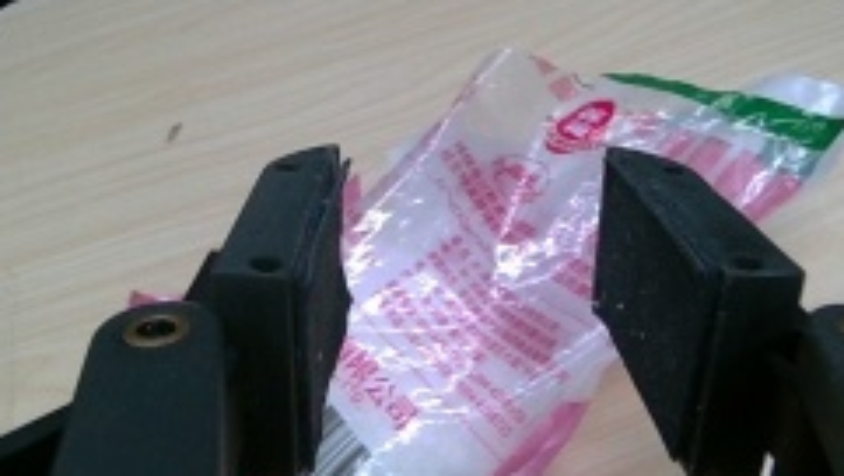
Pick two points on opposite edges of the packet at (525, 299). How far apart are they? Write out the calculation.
Physical size ~ 9.1 cm
Edge pixels: (386, 175), (602, 368)
Apparent size = sqrt((602 - 386)**2 + (368 - 175)**2) = 290 px
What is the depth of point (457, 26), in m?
0.422
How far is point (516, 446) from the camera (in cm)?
20.3
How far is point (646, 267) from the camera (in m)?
0.094
